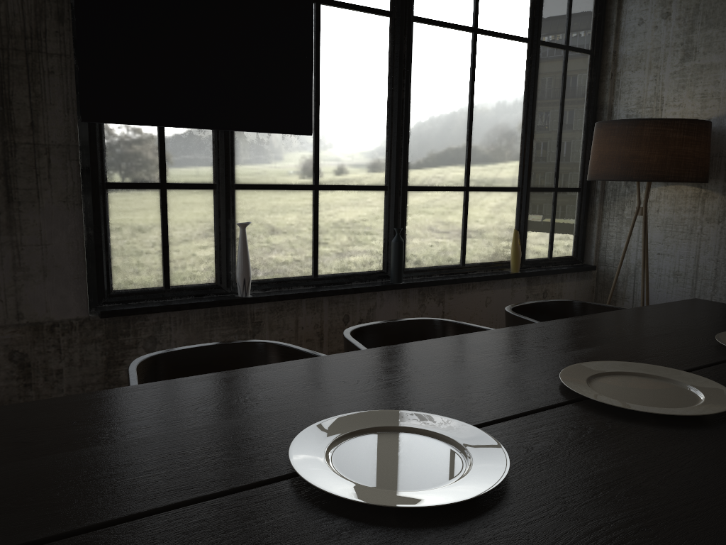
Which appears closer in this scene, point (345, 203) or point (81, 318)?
point (81, 318)

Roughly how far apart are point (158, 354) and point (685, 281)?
3752 mm

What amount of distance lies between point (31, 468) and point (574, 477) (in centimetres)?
125

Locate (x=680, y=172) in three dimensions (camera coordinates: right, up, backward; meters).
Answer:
(1.96, 0.74, -3.88)

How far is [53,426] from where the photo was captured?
65.7 inches

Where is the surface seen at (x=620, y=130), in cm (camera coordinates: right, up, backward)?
(164, 103, -399)

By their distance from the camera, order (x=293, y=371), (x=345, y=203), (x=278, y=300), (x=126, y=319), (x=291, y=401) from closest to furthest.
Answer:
(x=291, y=401) < (x=293, y=371) < (x=126, y=319) < (x=278, y=300) < (x=345, y=203)

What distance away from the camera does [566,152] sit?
4.85 meters

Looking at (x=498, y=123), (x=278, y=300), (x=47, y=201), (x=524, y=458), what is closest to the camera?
(x=524, y=458)

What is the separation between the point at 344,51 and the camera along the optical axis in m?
3.67

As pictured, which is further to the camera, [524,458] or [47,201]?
[47,201]

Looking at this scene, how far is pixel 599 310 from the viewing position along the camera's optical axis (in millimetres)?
3560

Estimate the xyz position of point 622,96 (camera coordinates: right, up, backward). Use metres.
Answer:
(1.98, 1.49, -4.80)

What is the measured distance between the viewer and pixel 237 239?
11.5 feet

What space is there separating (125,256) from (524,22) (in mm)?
3128

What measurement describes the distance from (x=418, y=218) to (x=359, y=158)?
1.97 feet

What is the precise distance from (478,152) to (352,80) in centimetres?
111

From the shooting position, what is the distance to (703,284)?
4.40 meters

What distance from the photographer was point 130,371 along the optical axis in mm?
2184

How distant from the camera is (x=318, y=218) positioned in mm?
3768

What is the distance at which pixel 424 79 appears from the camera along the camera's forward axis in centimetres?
402

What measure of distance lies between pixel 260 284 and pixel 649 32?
3.39 m

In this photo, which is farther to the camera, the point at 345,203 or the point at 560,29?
the point at 560,29
